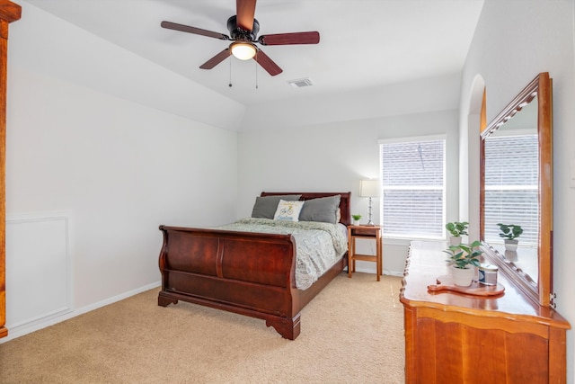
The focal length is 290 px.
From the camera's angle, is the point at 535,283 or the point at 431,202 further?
the point at 431,202

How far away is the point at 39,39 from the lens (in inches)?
96.2

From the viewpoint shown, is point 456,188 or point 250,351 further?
point 456,188

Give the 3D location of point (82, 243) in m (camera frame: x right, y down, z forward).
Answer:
(-2.12, 0.53, 3.02)

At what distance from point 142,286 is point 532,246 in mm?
3834

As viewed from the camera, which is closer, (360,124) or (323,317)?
(323,317)

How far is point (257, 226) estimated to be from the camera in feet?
12.7

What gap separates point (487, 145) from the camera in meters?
2.10

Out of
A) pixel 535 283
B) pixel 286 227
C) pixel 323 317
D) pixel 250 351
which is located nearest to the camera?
pixel 535 283

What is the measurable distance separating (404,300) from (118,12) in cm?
284

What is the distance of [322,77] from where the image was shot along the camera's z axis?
3637mm

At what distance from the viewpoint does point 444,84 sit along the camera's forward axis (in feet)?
12.1

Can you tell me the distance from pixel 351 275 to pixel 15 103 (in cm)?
414

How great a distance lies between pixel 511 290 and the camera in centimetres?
140

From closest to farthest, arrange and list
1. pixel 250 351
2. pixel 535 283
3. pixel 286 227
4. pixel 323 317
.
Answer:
1. pixel 535 283
2. pixel 250 351
3. pixel 323 317
4. pixel 286 227

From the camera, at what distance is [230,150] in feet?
17.4

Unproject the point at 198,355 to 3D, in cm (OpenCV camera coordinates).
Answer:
(-68, 124, 222)

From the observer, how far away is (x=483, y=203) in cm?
209

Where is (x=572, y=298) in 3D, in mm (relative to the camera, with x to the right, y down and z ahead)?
(987, 367, 1012)

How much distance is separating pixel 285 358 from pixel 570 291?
5.83 ft

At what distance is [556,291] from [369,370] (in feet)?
4.35

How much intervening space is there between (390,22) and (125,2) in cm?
208

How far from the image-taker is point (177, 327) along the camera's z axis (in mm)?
2652
